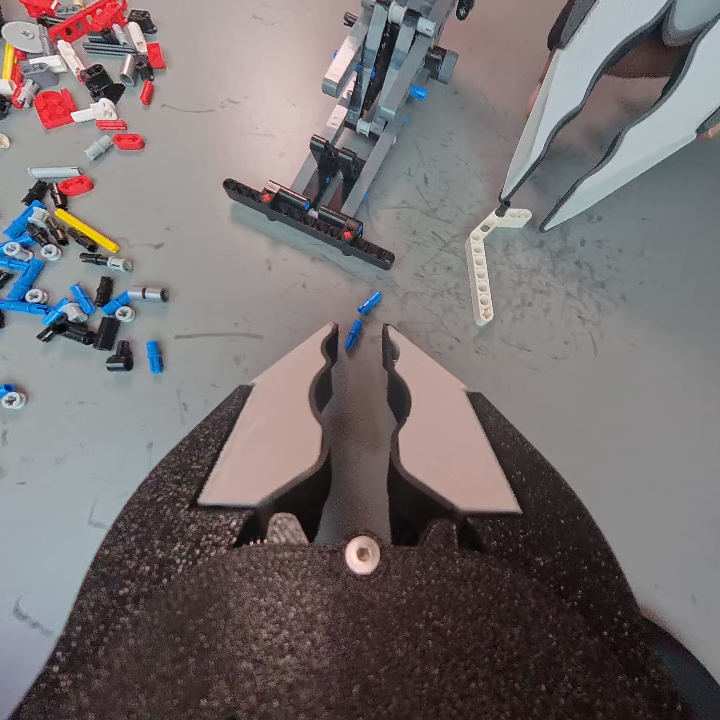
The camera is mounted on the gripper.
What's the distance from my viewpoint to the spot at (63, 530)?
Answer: 132 millimeters.
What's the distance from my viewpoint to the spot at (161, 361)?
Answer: 151 millimeters.
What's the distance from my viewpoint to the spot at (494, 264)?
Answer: 179 millimeters.
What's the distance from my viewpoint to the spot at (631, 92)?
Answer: 221 millimeters.
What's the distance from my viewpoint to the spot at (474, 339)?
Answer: 167 millimeters.
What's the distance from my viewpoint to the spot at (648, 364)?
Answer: 169 millimeters.
